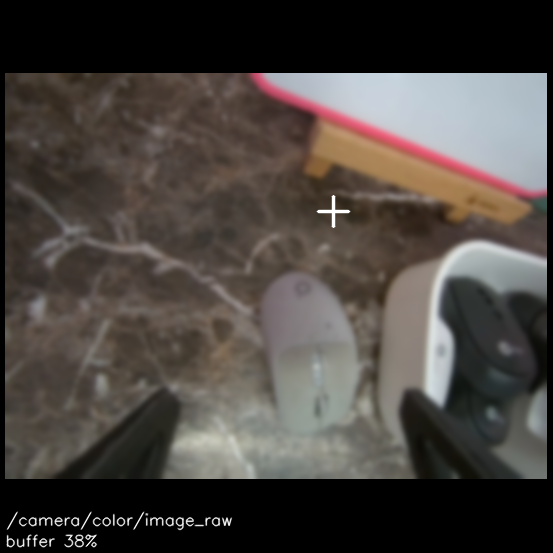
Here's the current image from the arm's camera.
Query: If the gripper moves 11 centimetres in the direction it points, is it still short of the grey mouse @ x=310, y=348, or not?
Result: No.
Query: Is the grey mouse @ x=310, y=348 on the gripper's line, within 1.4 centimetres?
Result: No.
